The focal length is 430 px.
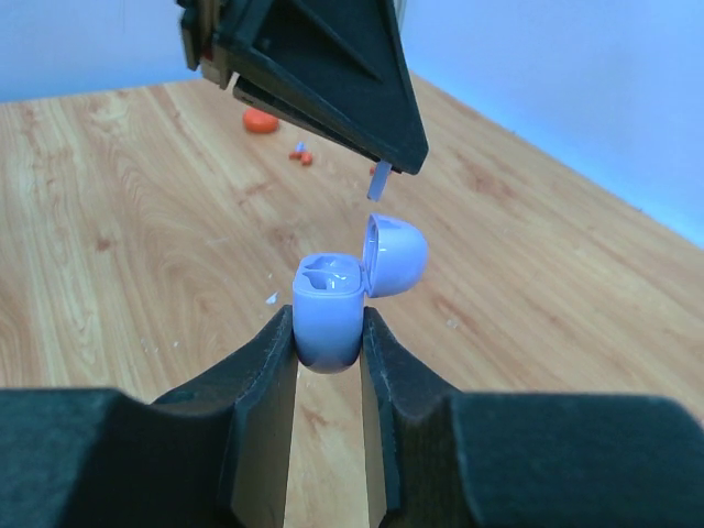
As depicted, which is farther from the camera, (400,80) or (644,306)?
(644,306)

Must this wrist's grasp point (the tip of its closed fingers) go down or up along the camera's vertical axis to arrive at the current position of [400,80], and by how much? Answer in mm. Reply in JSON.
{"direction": "up", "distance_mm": 87}

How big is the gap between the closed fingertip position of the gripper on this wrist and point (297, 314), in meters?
0.031

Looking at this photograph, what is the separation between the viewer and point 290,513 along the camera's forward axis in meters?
0.258

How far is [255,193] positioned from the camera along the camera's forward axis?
1.596 ft

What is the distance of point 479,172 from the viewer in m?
0.572

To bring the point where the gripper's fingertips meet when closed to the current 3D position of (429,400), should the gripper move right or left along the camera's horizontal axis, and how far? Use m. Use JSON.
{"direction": "right", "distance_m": 0.020}

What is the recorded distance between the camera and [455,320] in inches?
15.03

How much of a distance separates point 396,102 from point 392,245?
0.070 m

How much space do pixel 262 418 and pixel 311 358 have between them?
42 millimetres

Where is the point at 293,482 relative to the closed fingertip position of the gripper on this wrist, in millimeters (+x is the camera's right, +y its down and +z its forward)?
(-29, 121, 122)

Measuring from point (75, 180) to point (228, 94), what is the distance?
28.4 centimetres

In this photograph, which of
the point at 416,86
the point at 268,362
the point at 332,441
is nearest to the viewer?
the point at 268,362

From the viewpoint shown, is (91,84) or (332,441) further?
(91,84)

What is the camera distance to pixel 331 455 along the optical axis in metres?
0.285

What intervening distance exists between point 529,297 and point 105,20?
0.665m

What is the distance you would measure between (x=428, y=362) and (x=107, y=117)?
531 mm

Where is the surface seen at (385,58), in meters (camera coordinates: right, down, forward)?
(0.013, -0.074, 0.155)

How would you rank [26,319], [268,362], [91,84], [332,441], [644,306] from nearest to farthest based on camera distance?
[268,362] < [332,441] < [26,319] < [644,306] < [91,84]

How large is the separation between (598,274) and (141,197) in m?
0.495

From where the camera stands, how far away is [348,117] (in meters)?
0.152

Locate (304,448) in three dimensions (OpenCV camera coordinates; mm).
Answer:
(-30, 126, 287)

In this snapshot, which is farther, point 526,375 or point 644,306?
point 644,306

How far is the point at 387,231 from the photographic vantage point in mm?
119

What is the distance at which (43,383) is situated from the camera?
29.9cm

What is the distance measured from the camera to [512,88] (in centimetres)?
67.9

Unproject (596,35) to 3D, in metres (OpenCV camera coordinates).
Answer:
(0.324, -0.295, 0.552)
